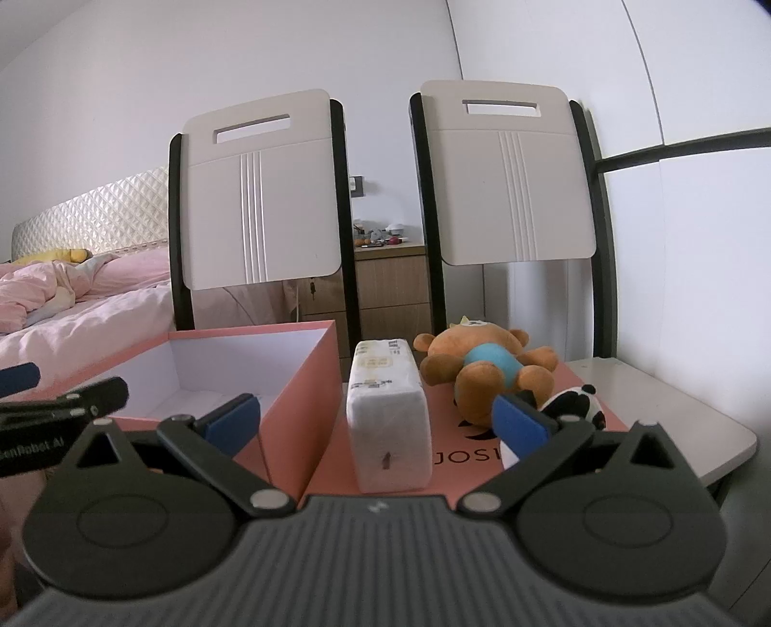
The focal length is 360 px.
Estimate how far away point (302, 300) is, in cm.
103.6
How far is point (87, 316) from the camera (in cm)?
44.6
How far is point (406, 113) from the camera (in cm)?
130.7
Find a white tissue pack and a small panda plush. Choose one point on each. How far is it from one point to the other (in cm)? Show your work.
White tissue pack: at (386, 408), depth ≈ 24.0 cm
Small panda plush: at (574, 403), depth ≈ 23.9 cm
Difference across the image ≈ 14.4 cm
Depth difference = 24.0 − 23.9 = 0.1 cm
Straight-line distance = √(difference across the image² + depth difference²) = √(14.4² + 0.1²) = 14.4 cm
